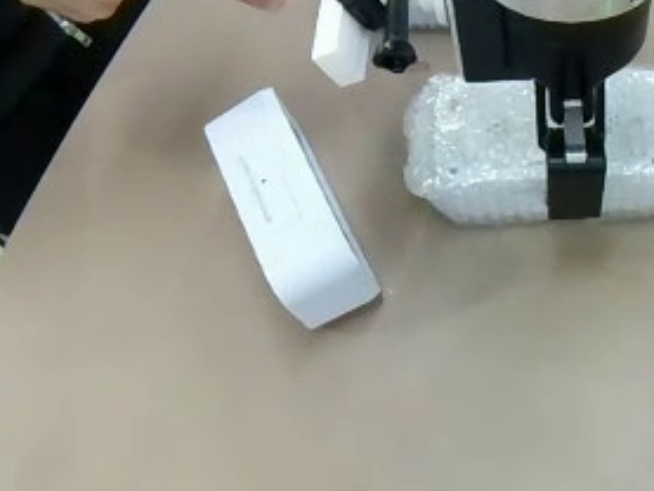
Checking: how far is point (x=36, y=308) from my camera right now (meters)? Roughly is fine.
It's about 0.58 m away.
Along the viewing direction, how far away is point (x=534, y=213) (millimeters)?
Maybe 487 mm.
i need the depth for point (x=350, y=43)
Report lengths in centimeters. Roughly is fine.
Roughly 39 cm from the viewpoint.
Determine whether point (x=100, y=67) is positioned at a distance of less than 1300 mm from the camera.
yep
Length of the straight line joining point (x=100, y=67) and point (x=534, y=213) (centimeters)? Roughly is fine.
It comes to 48 cm.
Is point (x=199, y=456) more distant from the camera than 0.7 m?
nope
